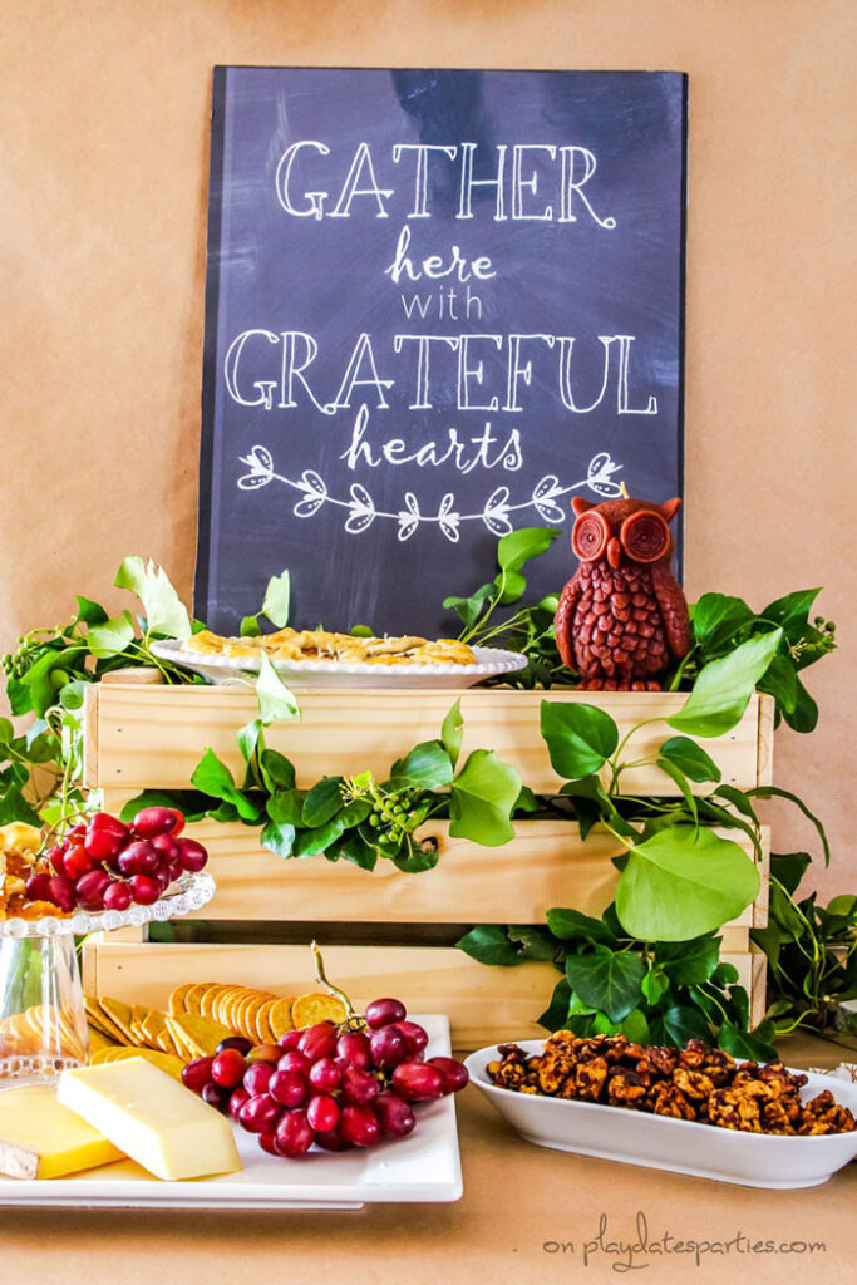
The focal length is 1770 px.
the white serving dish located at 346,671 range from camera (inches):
45.8
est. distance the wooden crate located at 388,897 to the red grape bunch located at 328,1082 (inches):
7.9
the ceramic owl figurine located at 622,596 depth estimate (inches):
46.7
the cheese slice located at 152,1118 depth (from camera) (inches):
36.9
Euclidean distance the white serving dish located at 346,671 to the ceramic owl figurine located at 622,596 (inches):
7.5
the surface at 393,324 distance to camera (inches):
58.7
